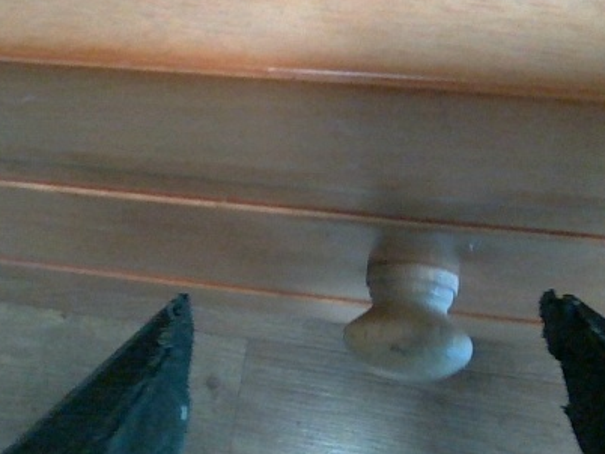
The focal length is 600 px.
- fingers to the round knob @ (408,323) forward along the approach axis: 5 mm
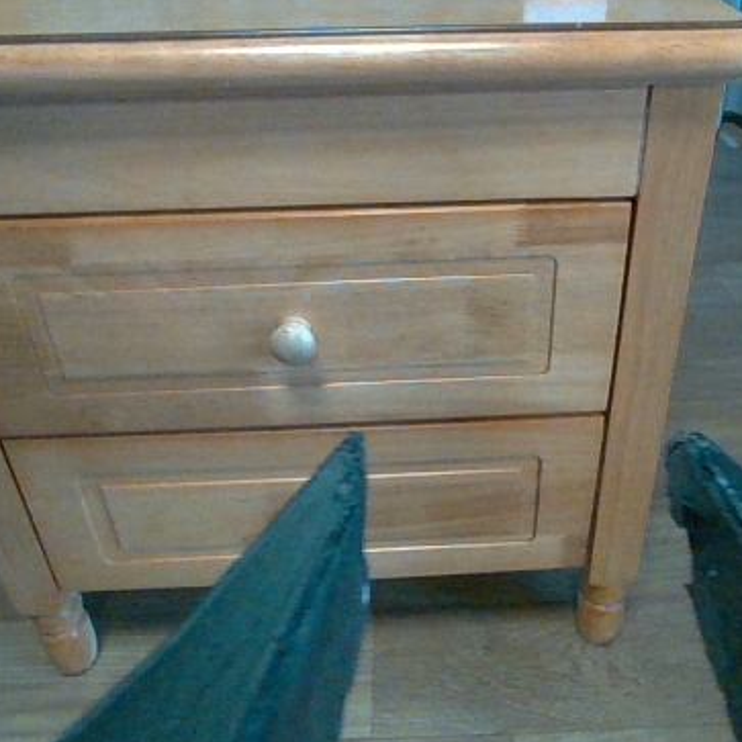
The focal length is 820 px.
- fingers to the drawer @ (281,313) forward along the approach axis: 306 mm
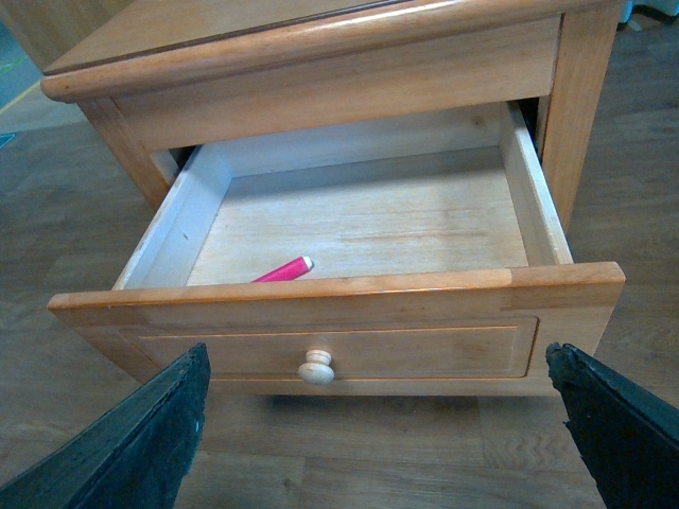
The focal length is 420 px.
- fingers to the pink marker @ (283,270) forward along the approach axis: 269 mm
